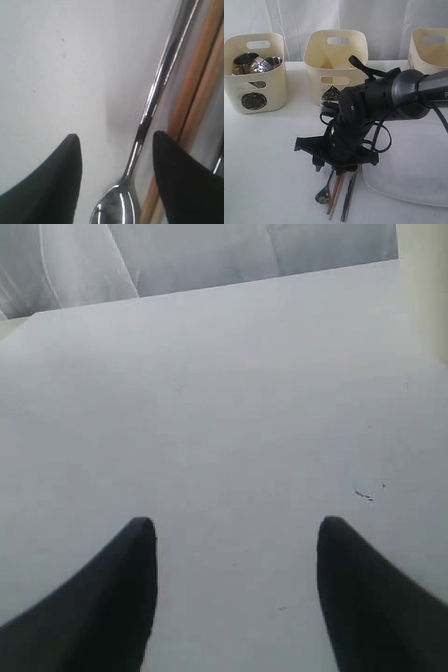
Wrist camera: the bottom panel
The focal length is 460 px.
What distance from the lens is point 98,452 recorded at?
43.7 cm

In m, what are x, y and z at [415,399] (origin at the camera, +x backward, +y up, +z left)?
(-0.390, 0.042, -0.164)

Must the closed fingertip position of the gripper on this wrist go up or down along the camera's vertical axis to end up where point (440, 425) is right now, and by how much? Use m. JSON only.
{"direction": "up", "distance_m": 0.043}

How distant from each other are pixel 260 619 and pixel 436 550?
110mm

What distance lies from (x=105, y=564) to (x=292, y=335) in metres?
0.487

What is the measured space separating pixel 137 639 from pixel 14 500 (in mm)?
342

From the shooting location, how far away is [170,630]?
10.73 inches

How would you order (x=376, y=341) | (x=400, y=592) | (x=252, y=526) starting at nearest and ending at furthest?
(x=400, y=592)
(x=252, y=526)
(x=376, y=341)

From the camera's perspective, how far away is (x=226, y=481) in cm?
36.3

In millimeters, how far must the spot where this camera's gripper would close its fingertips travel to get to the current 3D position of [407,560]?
188

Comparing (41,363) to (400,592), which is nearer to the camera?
(400,592)

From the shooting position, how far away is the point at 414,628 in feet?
0.232

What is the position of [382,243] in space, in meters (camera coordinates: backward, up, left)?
(-0.679, 0.308, -0.237)

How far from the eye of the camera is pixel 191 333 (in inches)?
24.43

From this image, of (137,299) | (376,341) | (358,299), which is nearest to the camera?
(376,341)

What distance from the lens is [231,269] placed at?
75.6 centimetres

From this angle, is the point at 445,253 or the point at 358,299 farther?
the point at 358,299

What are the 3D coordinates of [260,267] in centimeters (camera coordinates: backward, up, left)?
(-74.4, 29.7, -6.1)

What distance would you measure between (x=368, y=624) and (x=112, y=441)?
0.389 meters

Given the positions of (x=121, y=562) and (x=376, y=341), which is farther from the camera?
(x=376, y=341)

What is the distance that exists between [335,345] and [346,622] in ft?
1.440

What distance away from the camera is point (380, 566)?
91 mm

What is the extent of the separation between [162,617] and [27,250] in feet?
2.482

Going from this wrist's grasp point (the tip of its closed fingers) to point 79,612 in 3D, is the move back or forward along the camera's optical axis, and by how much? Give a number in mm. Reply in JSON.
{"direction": "back", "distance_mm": 44}

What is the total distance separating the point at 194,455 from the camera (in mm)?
398

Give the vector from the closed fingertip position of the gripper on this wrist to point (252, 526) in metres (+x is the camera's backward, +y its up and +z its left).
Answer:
(-0.199, -0.027, -0.016)

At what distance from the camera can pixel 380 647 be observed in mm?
76
